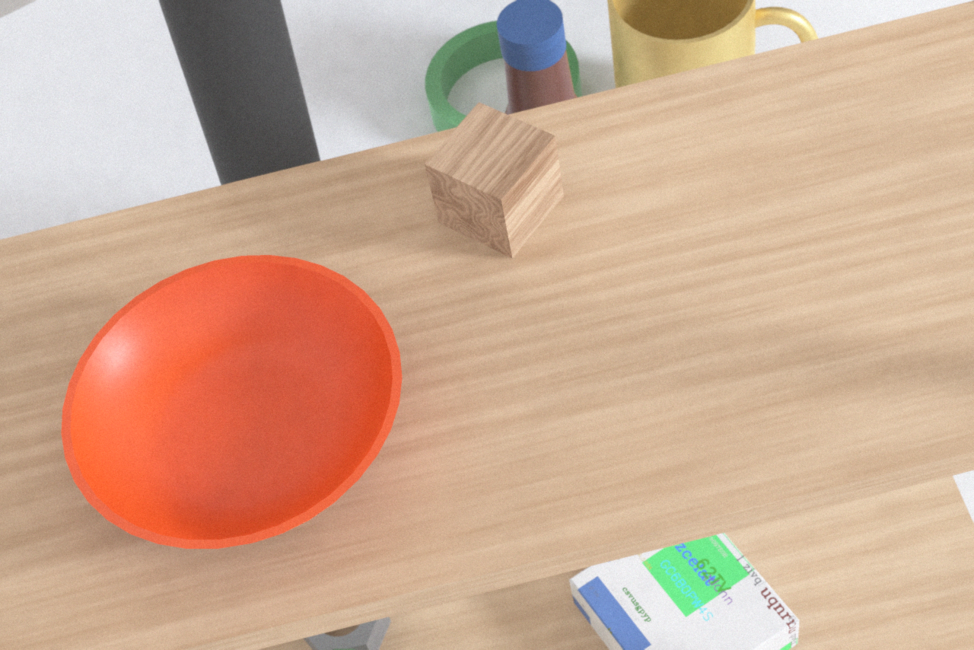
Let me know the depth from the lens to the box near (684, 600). ~77 centimeters.
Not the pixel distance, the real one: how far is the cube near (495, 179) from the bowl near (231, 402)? ~11 centimeters.
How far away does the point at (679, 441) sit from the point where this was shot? ~51 centimeters.
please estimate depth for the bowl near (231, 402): ~53 centimeters.
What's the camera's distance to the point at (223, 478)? ~51 centimeters.
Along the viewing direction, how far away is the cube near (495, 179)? ~54 centimeters.
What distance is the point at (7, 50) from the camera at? ~111 centimeters.
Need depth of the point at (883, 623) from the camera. ~78 centimeters.
